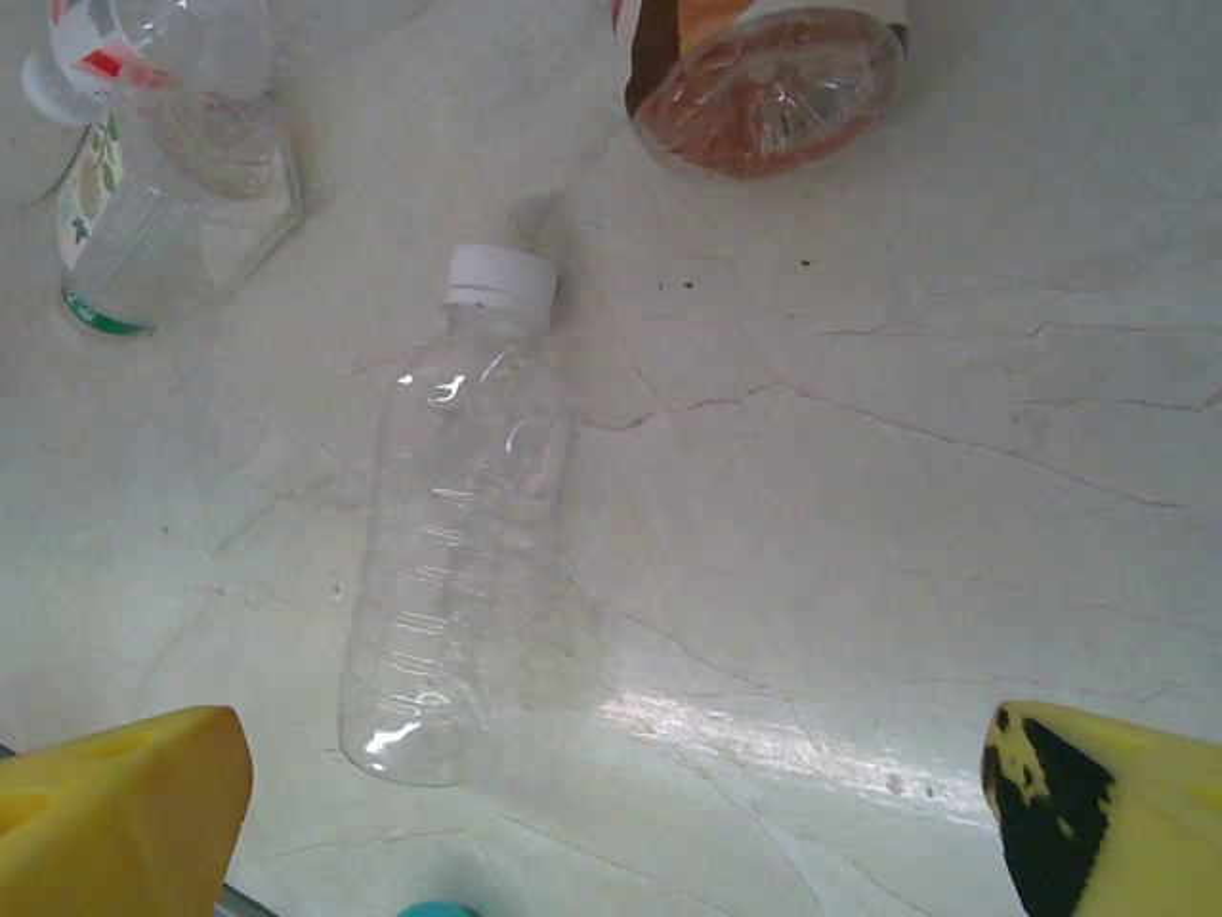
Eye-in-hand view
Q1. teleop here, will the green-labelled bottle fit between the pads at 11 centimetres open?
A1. yes

